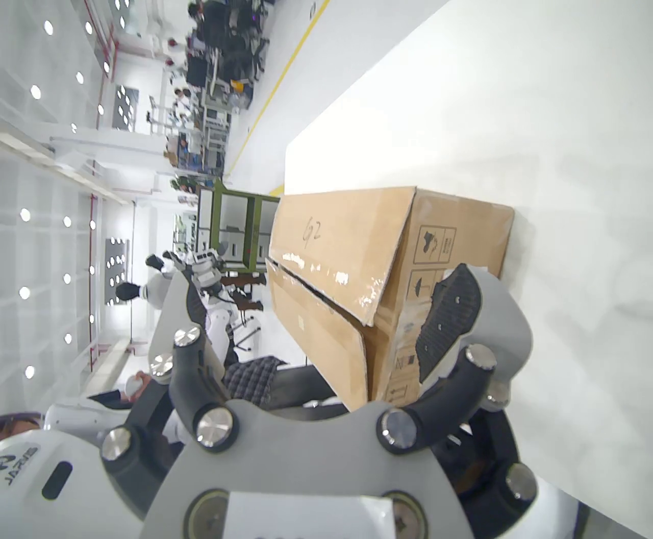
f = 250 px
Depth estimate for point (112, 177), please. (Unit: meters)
It's 5.548 meters away.
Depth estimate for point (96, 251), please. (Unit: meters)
It's 5.558 meters away.
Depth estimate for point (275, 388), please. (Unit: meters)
It's 1.013 meters away.
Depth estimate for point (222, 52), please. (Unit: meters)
It's 3.229 meters away.
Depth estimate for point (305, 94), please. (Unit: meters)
It's 2.308 meters away.
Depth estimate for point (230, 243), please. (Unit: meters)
It's 2.208 meters away.
